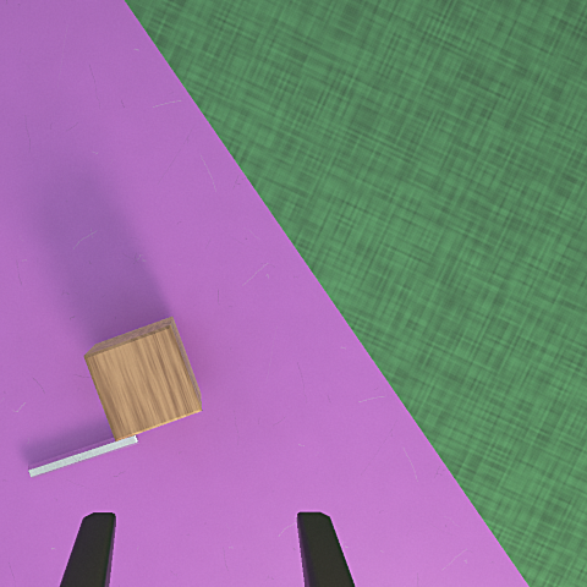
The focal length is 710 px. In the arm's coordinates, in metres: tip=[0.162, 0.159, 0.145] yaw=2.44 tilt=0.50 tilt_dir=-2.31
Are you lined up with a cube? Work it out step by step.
Cube: at (143, 379)
Spot straight below the gripper: (197, 365)
Error right in the picture ~ -0.022 m
Error up in the picture ~ 0.001 m
Picture right, in the arm's axes = (cos(yaw), sin(yaw)) = (cos(2.44), sin(2.44)) = (-0.764, 0.645)
Picture up, in the arm's axes = (-sin(yaw), cos(yaw)) = (-0.645, -0.764)
Move = error right * picture right + error up * picture up = -0.022 * (-0.764, 0.645) + 0.001 * (-0.645, -0.764) = (0.016, -0.015) m
Target = tip + move = (0.162, 0.159) + (0.016, -0.015) = (0.178, 0.144) m
Length of the move = sqrt(0.016**2 + (-0.015)**2) = 0.022 m
Lined up (within 0.02 m)? 0.022 >= 0.02, so no
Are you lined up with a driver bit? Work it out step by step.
Driver bit: at (80, 455)
Spot straight below the gripper: (197, 365)
Error right in the picture ~ -0.053 m
Error up in the picture ~ -0.040 m
Picture right, in the arm's axes = (cos(yaw), sin(yaw)) = (cos(2.44), sin(2.44)) = (-0.764, 0.645)
Picture up, in the arm's axes = (-sin(yaw), cos(yaw)) = (-0.645, -0.764)
Move = error right * picture right + error up * picture up = -0.053 * (-0.764, 0.645) + (-0.040) * (-0.645, -0.764) = (0.066, -0.004) m
Target = tip + move = (0.162, 0.159) + (0.066, -0.004) = (0.228, 0.155) m
Length of the move = sqrt(0.066**2 + (-0.004)**2) = 0.066 m
Lined up (within 0.02 m)? 0.066 >= 0.02, so no
